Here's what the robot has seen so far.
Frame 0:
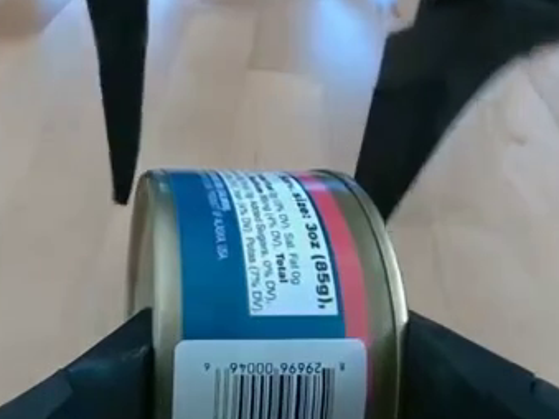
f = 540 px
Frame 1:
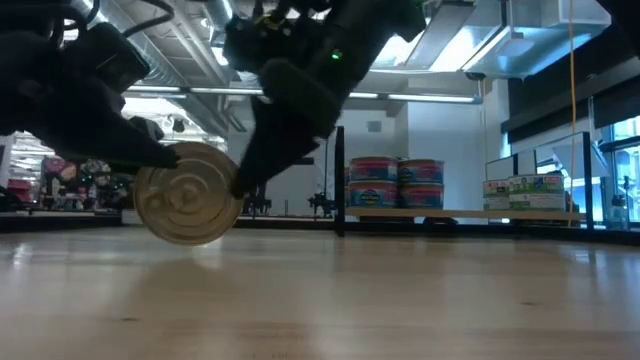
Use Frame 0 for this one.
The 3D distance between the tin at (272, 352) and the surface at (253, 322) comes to 0.6 centimetres.
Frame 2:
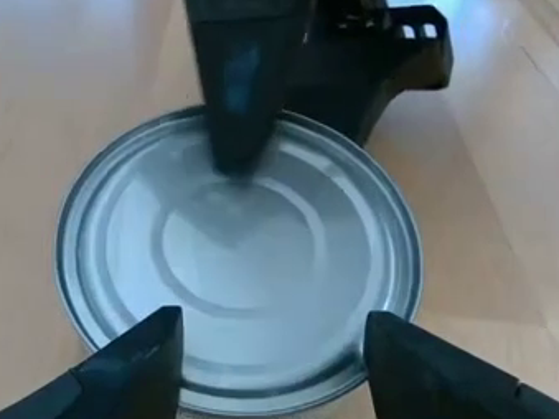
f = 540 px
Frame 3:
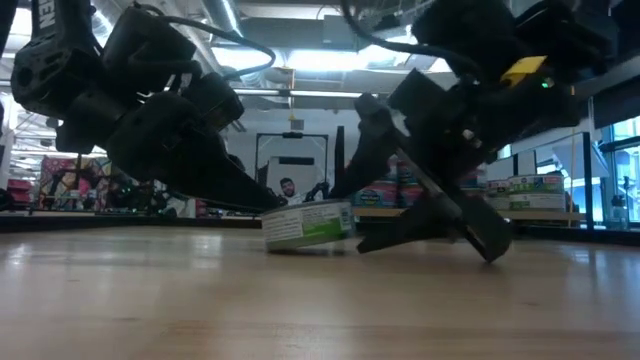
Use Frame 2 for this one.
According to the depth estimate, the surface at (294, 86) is 20.2 centimetres from the camera.
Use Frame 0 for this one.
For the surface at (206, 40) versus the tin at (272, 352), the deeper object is the surface at (206, 40).
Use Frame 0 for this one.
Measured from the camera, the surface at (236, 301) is 9.2 centimetres away.
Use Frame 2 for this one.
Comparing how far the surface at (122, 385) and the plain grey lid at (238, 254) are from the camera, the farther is the plain grey lid at (238, 254).
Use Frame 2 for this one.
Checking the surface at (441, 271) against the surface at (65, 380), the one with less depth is the surface at (65, 380).
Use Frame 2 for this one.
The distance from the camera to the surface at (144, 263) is 11.6 centimetres.
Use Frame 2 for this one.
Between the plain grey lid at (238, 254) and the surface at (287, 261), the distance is 1.1 centimetres.
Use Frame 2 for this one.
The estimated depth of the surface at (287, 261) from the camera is 12.3 centimetres.
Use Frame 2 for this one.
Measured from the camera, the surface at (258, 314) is 11.4 centimetres away.
